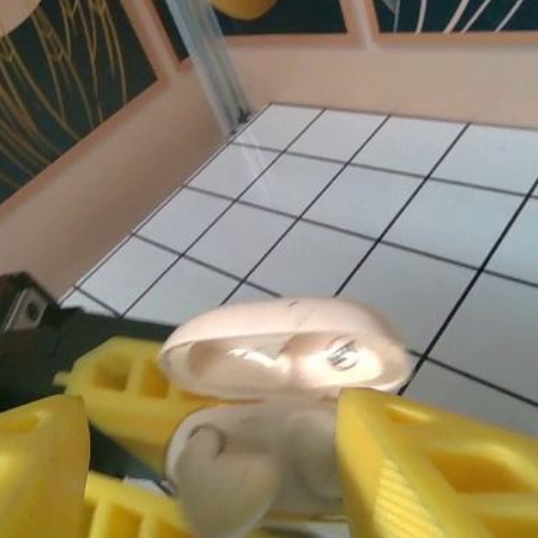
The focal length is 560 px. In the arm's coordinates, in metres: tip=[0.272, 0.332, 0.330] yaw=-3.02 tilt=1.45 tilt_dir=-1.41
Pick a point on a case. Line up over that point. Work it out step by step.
Case: pixel (289, 358)
Where the gripper would land: (255, 492)
Gap right in the picture ~ 0.013 m
Gap up in the picture ~ 0.024 m
Picture right, in the arm's axes = (cos(yaw), sin(yaw)) = (cos(-3.02), sin(-3.02)) = (-0.993, -0.121)
Picture up, in the arm's axes = (-sin(yaw), cos(yaw)) = (0.121, -0.993)
Move = gap right * picture right + gap up * picture up = 0.013 * (-0.993, -0.121) + 0.024 * (0.121, -0.993) = (-0.010, -0.025) m
New position = tip + move = (0.272, 0.332) + (-0.010, -0.025) = (0.262, 0.307) m
Distance to move = sqrt((-0.010)**2 + (-0.025)**2) = 0.027 m
Lined up to begin with (within 0.02 m)? 0.027 >= 0.02, so no
